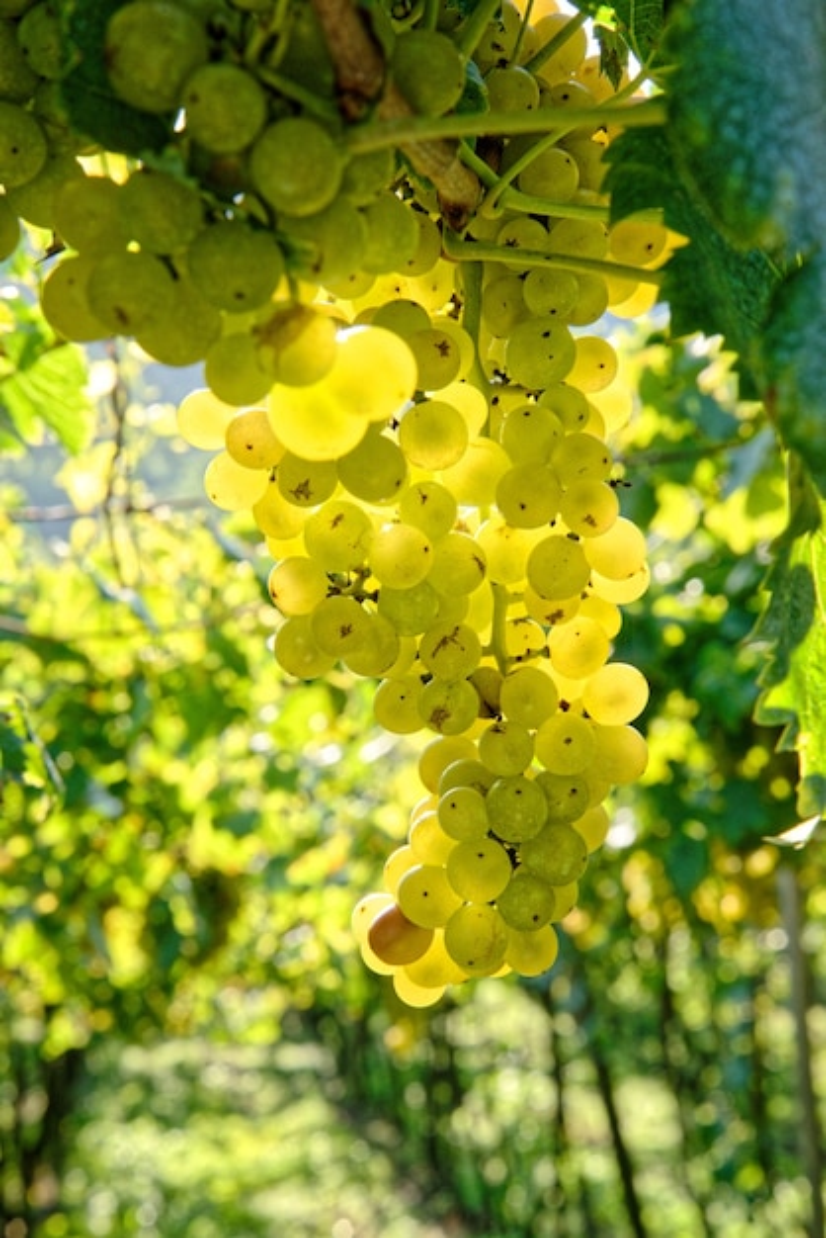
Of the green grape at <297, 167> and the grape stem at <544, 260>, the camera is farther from the grape stem.
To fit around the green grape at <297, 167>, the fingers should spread 0.015 m.
